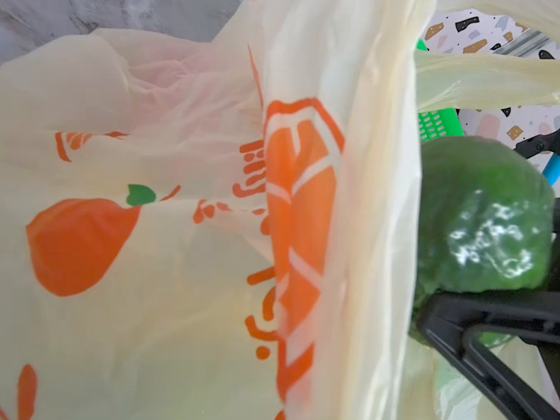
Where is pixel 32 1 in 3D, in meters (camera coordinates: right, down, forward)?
(-0.169, -0.136, 0.298)

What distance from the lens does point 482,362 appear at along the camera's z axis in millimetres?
111

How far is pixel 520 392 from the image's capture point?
10.9 centimetres

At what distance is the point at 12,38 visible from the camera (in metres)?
0.282

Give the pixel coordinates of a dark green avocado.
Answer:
(483, 216)

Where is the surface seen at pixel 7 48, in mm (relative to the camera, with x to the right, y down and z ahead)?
(-172, -98, 279)

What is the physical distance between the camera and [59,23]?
1.003 feet

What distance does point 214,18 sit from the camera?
0.405 metres

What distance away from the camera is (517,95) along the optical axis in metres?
0.155

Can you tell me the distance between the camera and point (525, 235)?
3.93 inches

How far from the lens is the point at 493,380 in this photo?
0.113 meters
